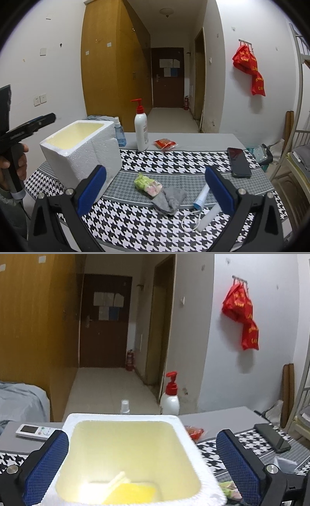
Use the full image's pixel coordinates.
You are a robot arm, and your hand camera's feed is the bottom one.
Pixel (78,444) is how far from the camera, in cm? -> Roughly 22.8 centimetres.
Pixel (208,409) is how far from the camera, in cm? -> Roughly 167.0 centimetres.
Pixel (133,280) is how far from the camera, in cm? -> Roughly 346.8 centimetres.
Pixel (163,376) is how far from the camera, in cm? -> Roughly 235.8 centimetres.
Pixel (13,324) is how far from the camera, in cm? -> Roughly 99.4 centimetres.
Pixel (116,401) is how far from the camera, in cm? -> Roughly 238.1 centimetres.
